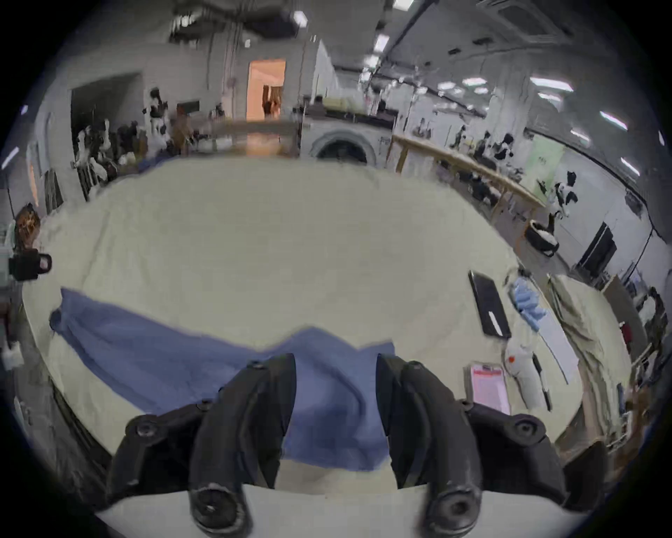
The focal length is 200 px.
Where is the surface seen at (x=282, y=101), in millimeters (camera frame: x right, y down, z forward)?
(-1537, -4794, 4249)

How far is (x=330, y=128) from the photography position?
3.454ft

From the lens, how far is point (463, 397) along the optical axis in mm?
196

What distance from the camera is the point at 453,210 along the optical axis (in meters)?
0.663

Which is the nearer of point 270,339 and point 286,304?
point 270,339

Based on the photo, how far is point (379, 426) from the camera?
6.70 inches

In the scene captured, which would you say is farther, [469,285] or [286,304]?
[469,285]

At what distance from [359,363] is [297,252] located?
8.57 inches

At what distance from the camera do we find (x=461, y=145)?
4483 millimetres

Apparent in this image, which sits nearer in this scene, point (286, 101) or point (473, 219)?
point (473, 219)

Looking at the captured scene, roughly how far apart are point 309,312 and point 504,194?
264.7 cm

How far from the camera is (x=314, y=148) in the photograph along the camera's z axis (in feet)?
3.816

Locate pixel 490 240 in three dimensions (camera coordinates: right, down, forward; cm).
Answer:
(54.1, -10.1, 55.3)

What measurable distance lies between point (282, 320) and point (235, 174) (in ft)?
2.098

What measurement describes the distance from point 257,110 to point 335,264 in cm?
720.3

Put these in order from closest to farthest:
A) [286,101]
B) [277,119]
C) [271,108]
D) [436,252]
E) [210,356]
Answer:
[210,356]
[436,252]
[277,119]
[286,101]
[271,108]

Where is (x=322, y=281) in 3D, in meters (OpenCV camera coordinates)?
(-0.021, 0.019, 0.315)

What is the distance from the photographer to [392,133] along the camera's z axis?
3.466 feet

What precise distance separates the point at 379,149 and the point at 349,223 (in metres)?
0.999

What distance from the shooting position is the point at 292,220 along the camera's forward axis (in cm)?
42.8

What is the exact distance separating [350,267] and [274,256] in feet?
0.447

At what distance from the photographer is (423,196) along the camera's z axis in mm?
693

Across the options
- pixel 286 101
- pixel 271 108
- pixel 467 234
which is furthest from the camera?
pixel 271 108
